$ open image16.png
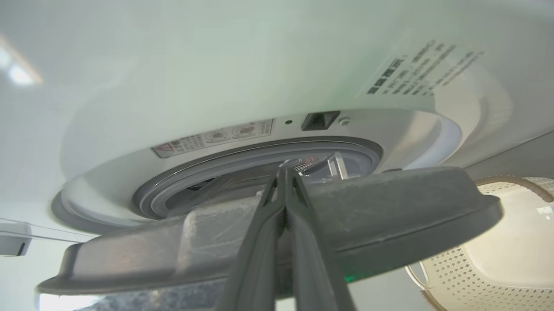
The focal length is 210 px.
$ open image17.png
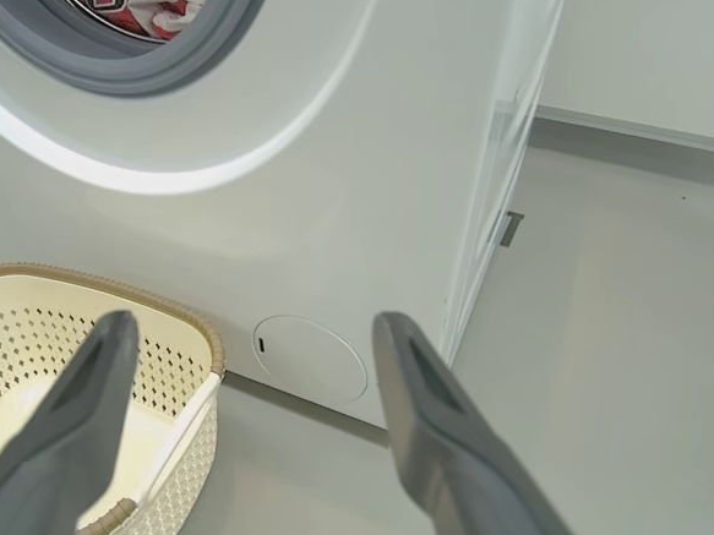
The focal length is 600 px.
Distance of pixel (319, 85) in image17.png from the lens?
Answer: It's 38.6 centimeters away.
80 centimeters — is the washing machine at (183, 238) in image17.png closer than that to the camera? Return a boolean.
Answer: true
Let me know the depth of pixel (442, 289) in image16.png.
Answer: Around 42.4 centimeters.
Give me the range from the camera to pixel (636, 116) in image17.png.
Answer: About 91.5 centimeters from the camera.
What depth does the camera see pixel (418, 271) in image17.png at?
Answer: 43.0 centimeters, roughly.
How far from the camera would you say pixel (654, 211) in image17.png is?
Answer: About 92.0 centimeters.
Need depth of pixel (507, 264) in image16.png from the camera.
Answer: Depth: 35.8 centimeters.
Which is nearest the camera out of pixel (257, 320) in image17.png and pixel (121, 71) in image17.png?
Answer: That would be pixel (121, 71) in image17.png.
